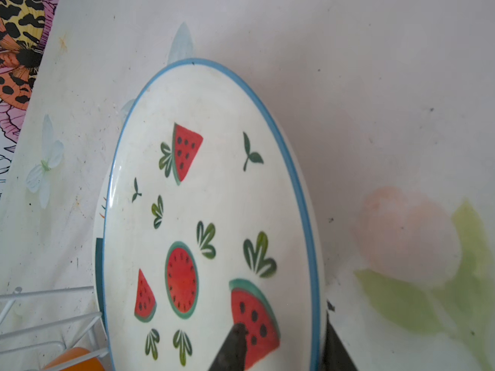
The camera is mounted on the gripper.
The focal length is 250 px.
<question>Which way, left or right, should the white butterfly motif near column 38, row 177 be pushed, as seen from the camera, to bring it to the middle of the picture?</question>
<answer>right</answer>
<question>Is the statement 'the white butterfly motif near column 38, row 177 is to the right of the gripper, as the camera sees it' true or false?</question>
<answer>false</answer>
